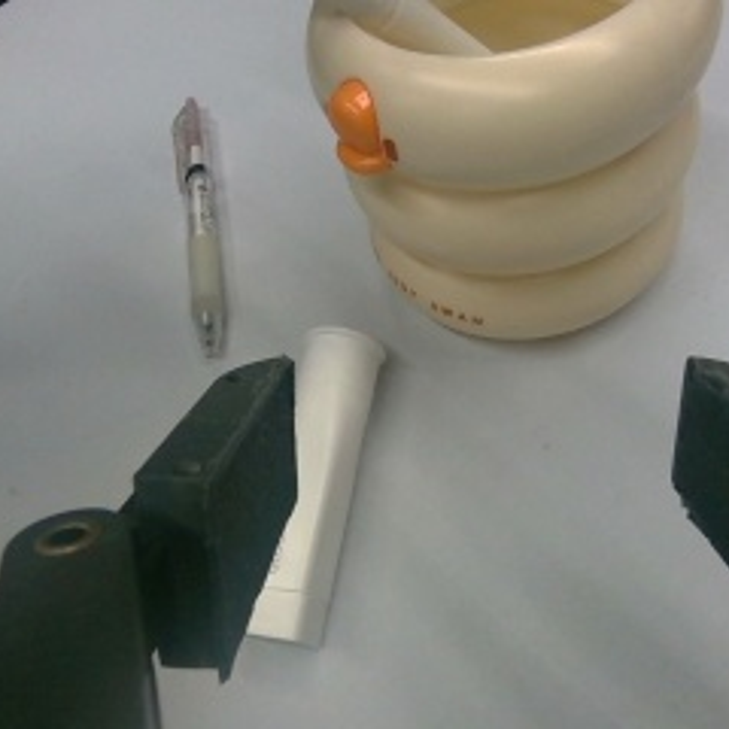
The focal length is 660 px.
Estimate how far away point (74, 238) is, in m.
0.282
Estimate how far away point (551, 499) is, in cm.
18.7
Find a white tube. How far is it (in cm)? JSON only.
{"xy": [326, 469], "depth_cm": 18.3}
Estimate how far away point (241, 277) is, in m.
0.254
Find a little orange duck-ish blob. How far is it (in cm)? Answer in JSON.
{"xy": [362, 126], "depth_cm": 14.8}
